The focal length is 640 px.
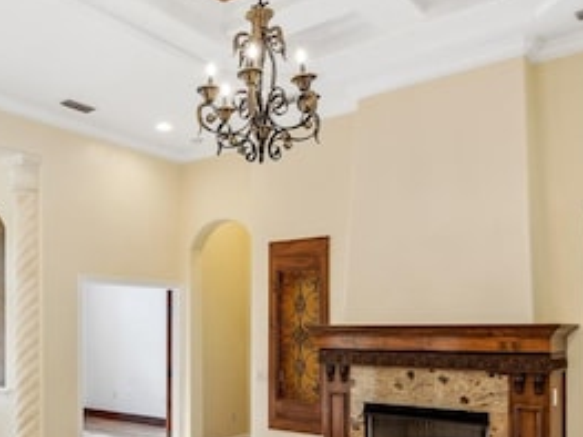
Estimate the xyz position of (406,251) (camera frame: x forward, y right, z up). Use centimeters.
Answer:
(566, 91, -31)

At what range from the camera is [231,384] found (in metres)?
8.17

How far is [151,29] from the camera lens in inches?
188

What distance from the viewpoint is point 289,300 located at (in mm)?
6673

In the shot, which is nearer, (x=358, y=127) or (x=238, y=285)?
(x=358, y=127)

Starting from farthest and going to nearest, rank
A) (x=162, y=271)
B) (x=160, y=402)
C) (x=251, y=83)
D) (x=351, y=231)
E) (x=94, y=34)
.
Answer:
(x=160, y=402)
(x=162, y=271)
(x=351, y=231)
(x=94, y=34)
(x=251, y=83)

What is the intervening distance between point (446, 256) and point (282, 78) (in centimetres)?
206

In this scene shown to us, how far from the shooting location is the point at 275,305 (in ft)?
21.8

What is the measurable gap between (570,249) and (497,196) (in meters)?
0.65

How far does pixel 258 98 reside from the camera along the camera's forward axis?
3530 mm

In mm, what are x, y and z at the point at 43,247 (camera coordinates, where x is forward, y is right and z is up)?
(5963, -2429, -267)

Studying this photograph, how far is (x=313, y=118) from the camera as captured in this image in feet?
11.8

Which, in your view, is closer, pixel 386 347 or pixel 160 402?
pixel 386 347

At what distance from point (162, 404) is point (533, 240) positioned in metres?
7.05

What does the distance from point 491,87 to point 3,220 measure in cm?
504

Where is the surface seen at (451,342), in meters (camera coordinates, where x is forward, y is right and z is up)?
(5.11, 1.17, -0.97)

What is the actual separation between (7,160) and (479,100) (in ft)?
14.1

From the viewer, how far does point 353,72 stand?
5884mm

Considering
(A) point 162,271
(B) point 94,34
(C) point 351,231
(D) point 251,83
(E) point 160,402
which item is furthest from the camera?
(E) point 160,402

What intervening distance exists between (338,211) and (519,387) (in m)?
2.36

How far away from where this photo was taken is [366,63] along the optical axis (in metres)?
5.74

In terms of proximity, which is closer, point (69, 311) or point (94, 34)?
point (94, 34)

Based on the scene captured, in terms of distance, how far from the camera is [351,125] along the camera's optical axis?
6.53m
